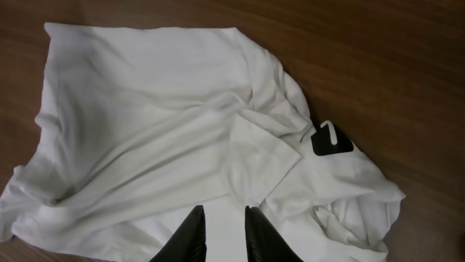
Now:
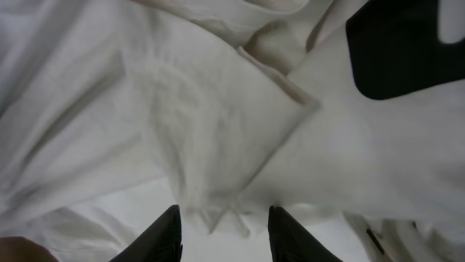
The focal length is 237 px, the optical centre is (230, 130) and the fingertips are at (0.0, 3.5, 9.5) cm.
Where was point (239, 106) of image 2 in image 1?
[278, 154]
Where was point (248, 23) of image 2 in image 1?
[281, 131]
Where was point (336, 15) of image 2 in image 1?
[308, 134]
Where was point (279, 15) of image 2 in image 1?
[292, 131]
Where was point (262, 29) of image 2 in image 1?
[284, 134]
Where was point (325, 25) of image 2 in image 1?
[305, 136]
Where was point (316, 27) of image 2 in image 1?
[302, 136]
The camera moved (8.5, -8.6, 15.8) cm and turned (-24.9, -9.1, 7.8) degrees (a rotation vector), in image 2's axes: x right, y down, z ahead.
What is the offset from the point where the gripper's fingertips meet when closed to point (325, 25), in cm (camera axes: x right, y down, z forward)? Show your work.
In image 1: (305, 136)
Lens distortion: small, but the parallax is too slight for a reliable depth
Depth ≈ 7.8 cm
Right of the camera = (x - centre x) × depth / focal length = (325 - 230) × 7.8 / 237 = 3.1 cm
Down from the camera = (y - centre y) × depth / focal length = (25 - 130) × 7.8 / 237 = -3.5 cm
Offset = (right, down, depth) - fingertips = (3.1, -3.5, 7.8) - (0.0, 3.5, 9.5) = (3.1, -7.0, -1.7) cm
Would closing now pinch that exact spot? no
